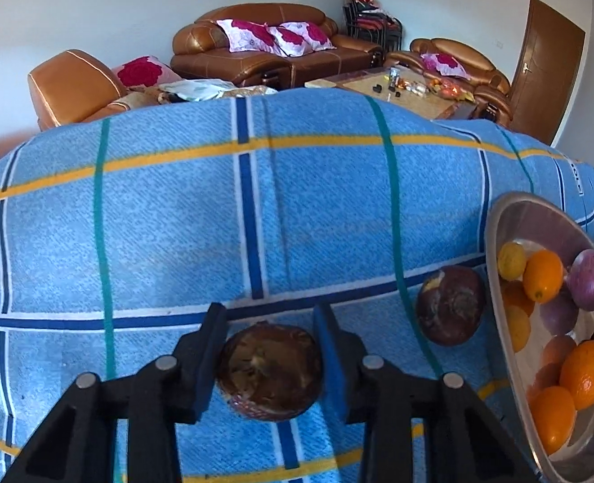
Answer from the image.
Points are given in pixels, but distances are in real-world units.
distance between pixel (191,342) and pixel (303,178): 0.09 meters
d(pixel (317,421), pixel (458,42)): 4.04 meters
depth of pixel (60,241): 0.11 meters
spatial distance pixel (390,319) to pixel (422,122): 0.12 meters
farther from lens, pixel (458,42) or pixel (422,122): Pixel (458,42)
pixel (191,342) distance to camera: 0.09 meters
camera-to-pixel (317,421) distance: 0.10 meters
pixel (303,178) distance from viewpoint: 0.13 meters
